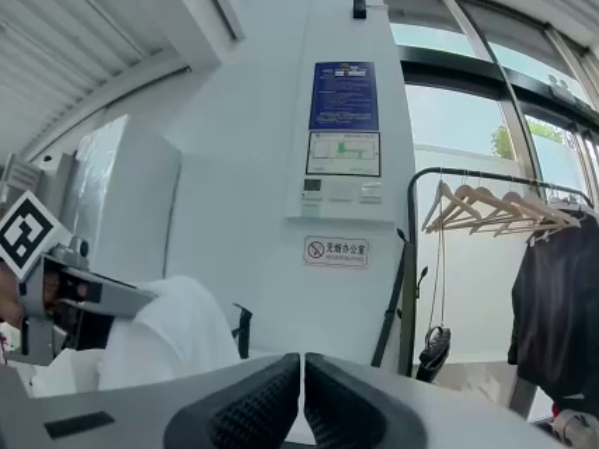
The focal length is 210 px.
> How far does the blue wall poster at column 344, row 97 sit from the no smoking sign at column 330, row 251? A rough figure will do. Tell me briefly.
Somewhere around 0.72 m.
